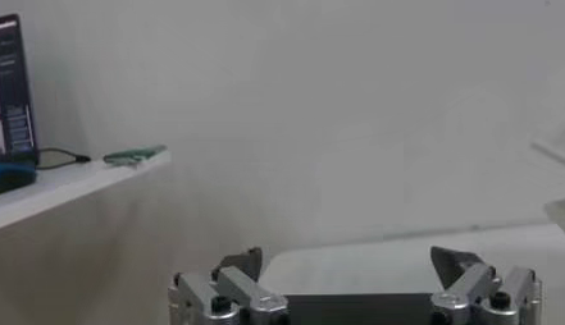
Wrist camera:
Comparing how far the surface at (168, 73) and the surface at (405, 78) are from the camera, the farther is the surface at (168, 73).
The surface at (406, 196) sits 67 cm from the camera.
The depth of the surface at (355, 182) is 69 cm.
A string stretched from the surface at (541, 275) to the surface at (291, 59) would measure 47 cm.
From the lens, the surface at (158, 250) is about 83 cm away.
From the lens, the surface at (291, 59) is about 67 cm away.
